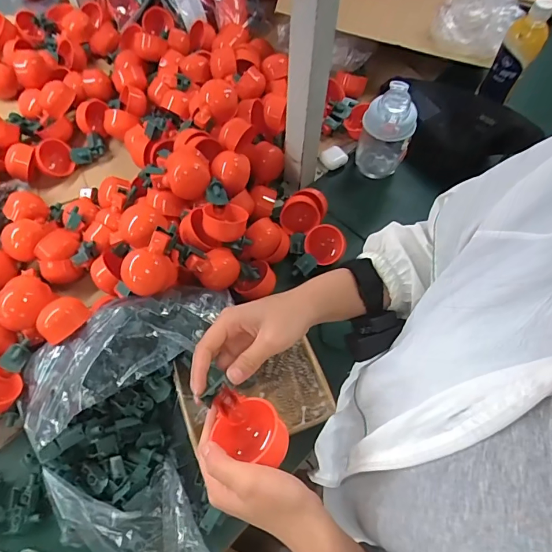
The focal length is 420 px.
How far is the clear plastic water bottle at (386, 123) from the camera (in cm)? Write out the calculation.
Endpoints: (405, 82), (367, 177)
True size: about 17.5 cm
Size in the image = sqrt((405 - 367)^2 + (177 - 82)^2) = 102 px
Distance = focal length * true size / size in the image = 420 * 17.5 / 102 = 72.1 cm
